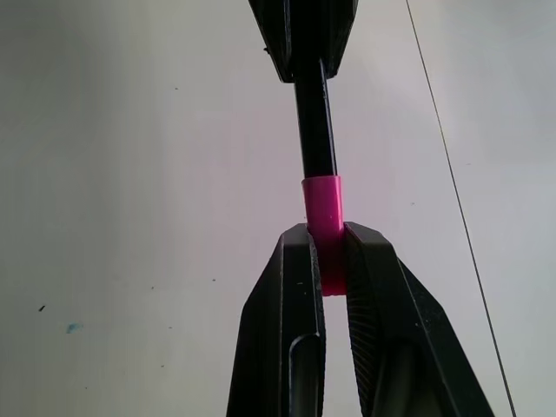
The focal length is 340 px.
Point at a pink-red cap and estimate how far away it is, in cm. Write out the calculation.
Position in the image: (323, 208)
Edges: (321, 176), (334, 295)
Apparent span = √((334 - 321)² + (295 - 176)²) = 120 px
Physical span ≈ 3.2 cm
Distance from the camera = focal length · physical span / apparent span = 340 · 3.2 / 120 = 9.1 cm
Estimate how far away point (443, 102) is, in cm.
23.8
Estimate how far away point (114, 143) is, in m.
0.154
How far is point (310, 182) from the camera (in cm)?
9.5
